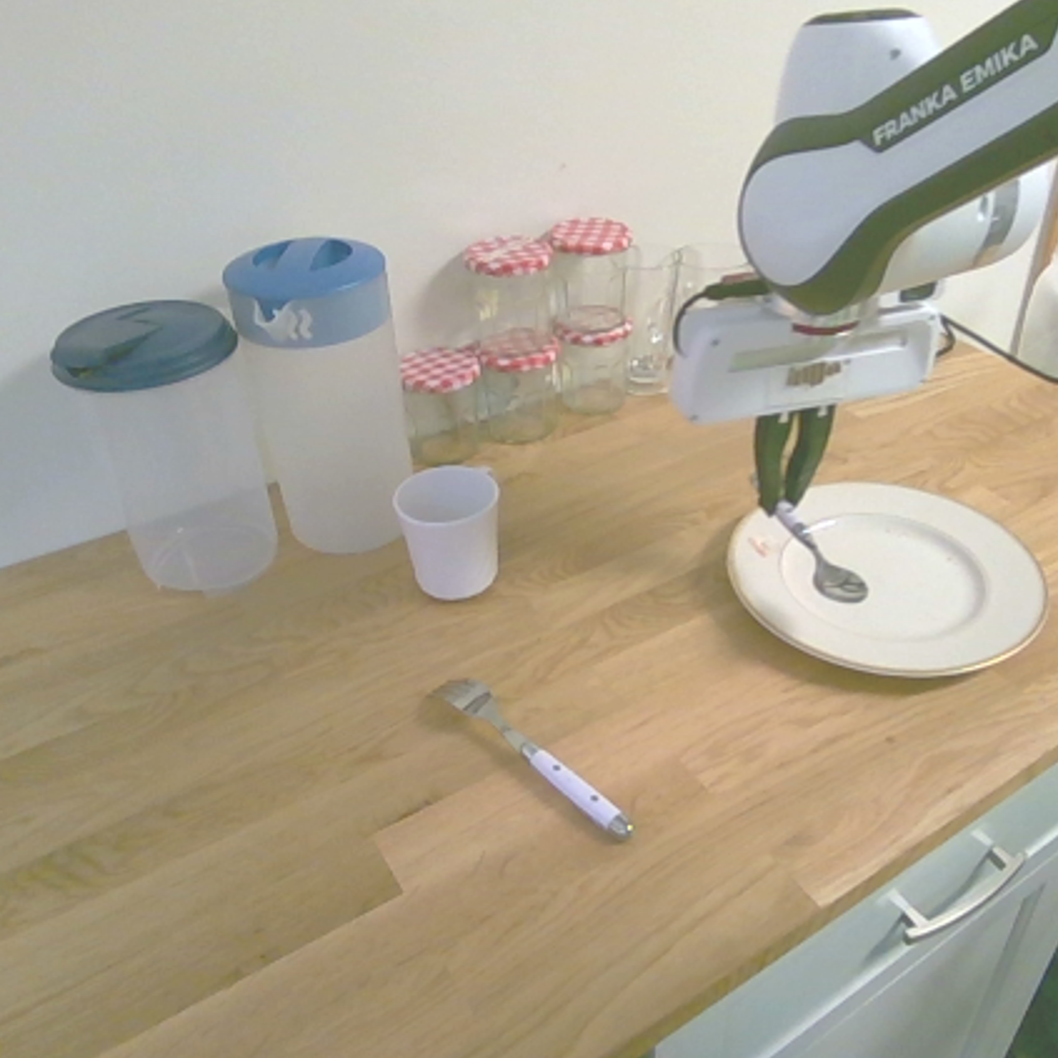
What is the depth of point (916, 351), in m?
0.715
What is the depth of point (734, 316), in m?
0.657
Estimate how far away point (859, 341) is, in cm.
69.7
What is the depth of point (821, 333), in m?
0.664
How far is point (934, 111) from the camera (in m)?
0.427
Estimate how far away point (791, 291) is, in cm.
51.8
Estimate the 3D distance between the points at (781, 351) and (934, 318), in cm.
11.4
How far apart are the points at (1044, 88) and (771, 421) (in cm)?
34.5
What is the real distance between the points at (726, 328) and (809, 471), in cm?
15.9
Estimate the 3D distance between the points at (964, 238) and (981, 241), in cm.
1.6
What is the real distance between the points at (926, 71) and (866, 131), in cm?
3.6
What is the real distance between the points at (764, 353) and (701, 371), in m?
0.048
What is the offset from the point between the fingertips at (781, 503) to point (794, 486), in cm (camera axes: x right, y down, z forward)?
0.7, -1.3, -1.6
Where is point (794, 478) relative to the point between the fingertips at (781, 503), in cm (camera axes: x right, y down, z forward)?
0.7, -1.9, -1.8
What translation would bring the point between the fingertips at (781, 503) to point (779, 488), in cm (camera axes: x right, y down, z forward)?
-0.6, -1.0, -2.5
